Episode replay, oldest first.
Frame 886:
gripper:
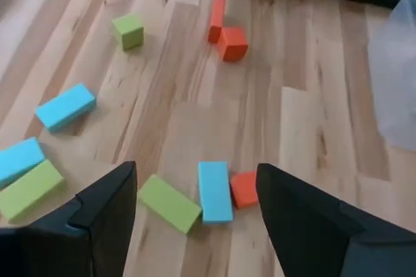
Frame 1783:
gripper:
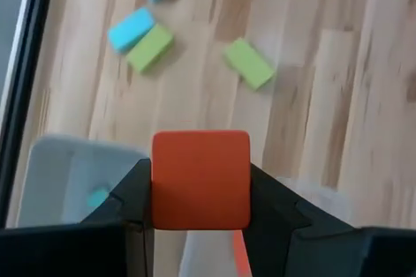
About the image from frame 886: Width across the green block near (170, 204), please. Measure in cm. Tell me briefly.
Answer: Around 3.0cm, I'd say.
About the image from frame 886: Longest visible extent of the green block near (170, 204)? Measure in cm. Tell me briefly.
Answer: It measures roughly 6.1cm.
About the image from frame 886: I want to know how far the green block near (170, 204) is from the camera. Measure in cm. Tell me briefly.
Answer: That's 27.9cm.
